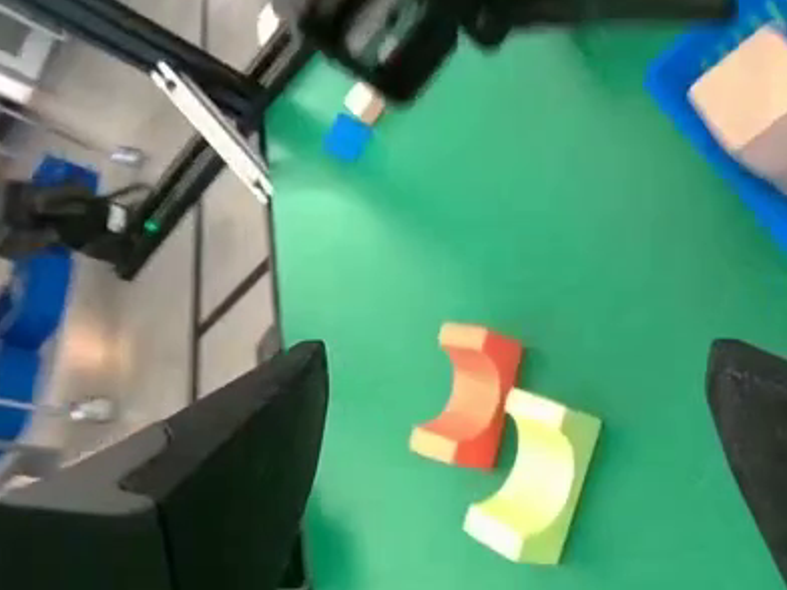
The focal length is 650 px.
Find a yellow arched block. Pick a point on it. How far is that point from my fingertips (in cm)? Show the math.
Where the fingertips would meet: at (515, 363), depth ≈ 10.9 cm
Yellow arched block: at (518, 522), depth ≈ 24.7 cm
Forward = object depth − fingertip depth = 24.7 − 10.9 = 13.8 cm
Right of the fingertips ≈ 1.5 cm
Down from the fingertips ≈ 8.5 cm
Straight-line distance = √(forward² + right² + down²) = √(13.8² + 1.5² + 8.5²) = 16.3 cm
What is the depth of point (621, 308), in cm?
27.5
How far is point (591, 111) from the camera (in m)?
0.33
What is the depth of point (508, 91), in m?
0.37
